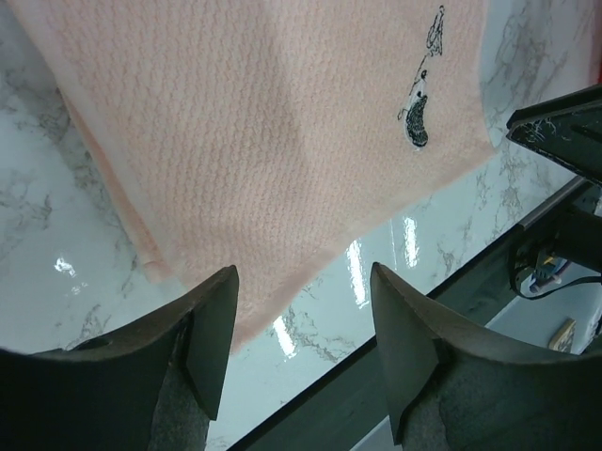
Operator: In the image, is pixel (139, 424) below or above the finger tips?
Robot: Below
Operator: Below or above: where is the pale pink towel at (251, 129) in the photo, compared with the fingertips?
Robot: Above
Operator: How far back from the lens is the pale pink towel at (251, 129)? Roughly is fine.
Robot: About 7 inches
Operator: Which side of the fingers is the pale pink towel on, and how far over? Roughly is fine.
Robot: 1 inch left
